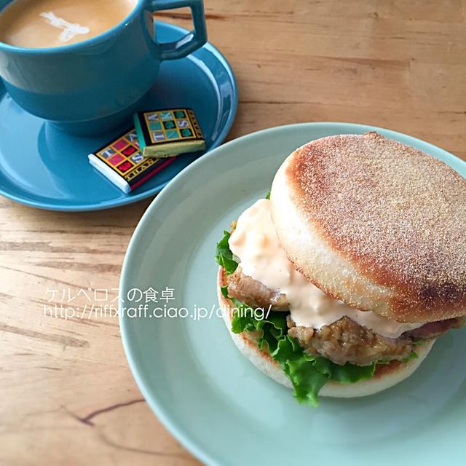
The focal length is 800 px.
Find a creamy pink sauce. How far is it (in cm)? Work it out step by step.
Pixel: (293, 282)
Edges: (234, 231), (396, 337)
Size in the image = √((396 − 234)² + (337 − 231)²) = 194 px
Actual size ≈ 8.3 cm
Depth = focal length × actual size ÷ size in the image = 800 × 8.3 ÷ 194 = 34.2 cm
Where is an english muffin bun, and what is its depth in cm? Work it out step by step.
Pixel: (329, 388)
Edges: (230, 336), (406, 378)
Size in the image = √((406 − 230)² + (378 − 336)²) = 181 px
Actual size ≈ 8.0 cm
Depth = focal length × actual size ÷ size in the image = 800 × 8.0 ÷ 181 = 35.4 cm
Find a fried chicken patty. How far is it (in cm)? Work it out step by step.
Pixel: (338, 331)
Edges: (228, 294), (458, 327)
Size in the image = √((458 − 228)² + (327 − 294)²) = 232 px
Actual size ≈ 9.8 cm
Depth = focal length × actual size ÷ size in the image = 800 × 9.8 ÷ 232 = 33.8 cm
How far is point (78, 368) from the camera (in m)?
0.362
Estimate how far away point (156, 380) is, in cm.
34.9
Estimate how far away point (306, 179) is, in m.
0.336
